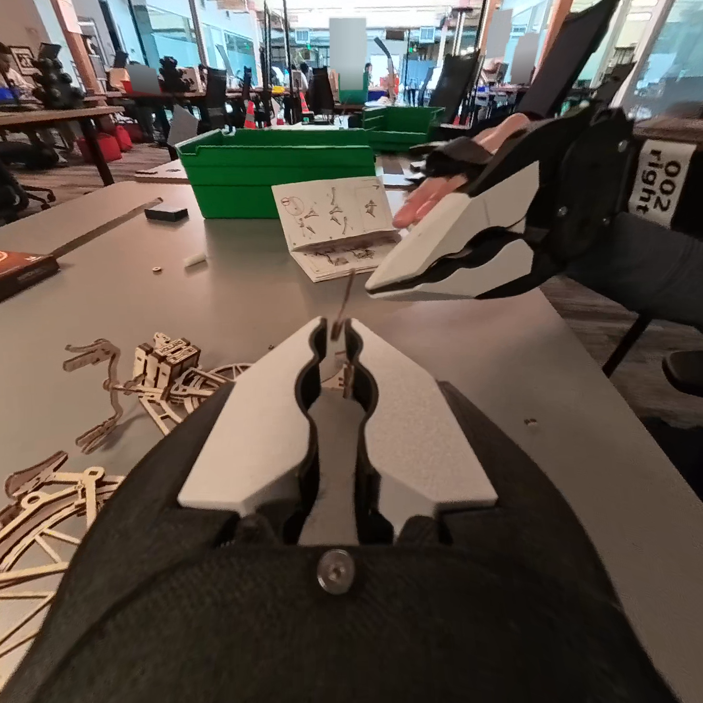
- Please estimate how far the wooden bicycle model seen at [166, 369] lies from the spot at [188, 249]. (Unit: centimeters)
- 29.7 cm
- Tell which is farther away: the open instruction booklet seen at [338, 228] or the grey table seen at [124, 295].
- the open instruction booklet
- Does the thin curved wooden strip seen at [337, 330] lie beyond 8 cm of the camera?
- yes
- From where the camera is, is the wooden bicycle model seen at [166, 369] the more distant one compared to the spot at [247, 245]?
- no
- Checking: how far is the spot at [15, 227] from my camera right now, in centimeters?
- 47.1 cm
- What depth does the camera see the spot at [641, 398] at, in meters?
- 1.175 m
